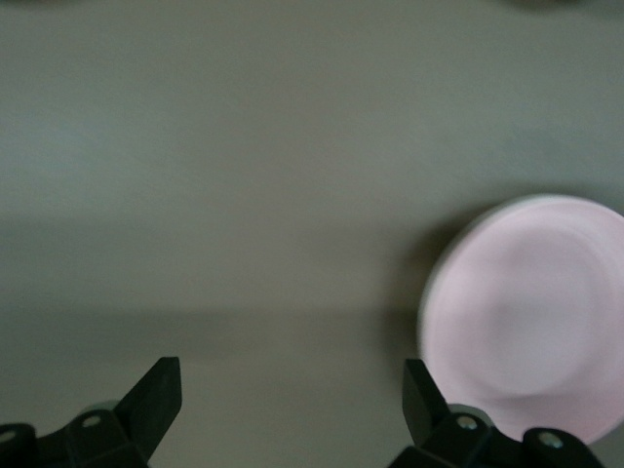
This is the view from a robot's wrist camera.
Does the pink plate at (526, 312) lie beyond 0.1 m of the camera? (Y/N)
Y.
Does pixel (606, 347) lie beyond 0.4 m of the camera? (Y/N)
N.
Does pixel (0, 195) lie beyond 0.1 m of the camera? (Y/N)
Y.
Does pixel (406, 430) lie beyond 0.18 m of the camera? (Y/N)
Y.
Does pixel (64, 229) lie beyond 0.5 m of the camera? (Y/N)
N.
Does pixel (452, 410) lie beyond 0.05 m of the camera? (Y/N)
Y.
